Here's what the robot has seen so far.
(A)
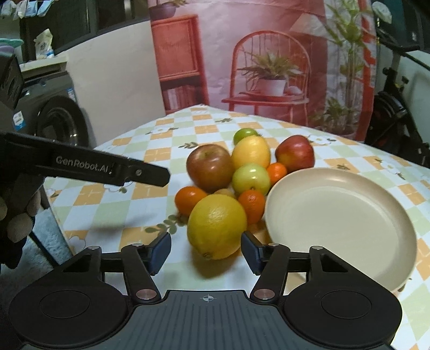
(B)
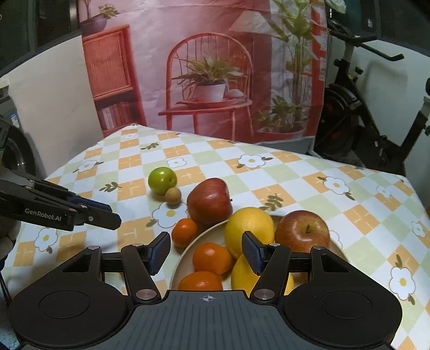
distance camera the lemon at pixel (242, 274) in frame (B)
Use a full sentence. The distance from the camera to the lemon at pixel (242, 274) in frame (B) is 0.169 m.
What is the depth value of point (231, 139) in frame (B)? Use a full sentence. From where the picture was taken, point (231, 139) in frame (B) is about 1.015 m away.
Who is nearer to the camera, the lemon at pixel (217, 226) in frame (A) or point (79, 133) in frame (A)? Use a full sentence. Of the two, the lemon at pixel (217, 226) in frame (A) and point (79, 133) in frame (A), the one nearest the camera is the lemon at pixel (217, 226) in frame (A).
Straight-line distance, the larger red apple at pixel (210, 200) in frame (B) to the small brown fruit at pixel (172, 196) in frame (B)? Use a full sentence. In the real scene, the larger red apple at pixel (210, 200) in frame (B) and the small brown fruit at pixel (172, 196) in frame (B) are separated by 0.083 m, point to point.
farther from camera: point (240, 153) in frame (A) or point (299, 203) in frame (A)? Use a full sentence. Depth comparison of point (240, 153) in frame (A) and point (299, 203) in frame (A): the farther is point (240, 153) in frame (A).
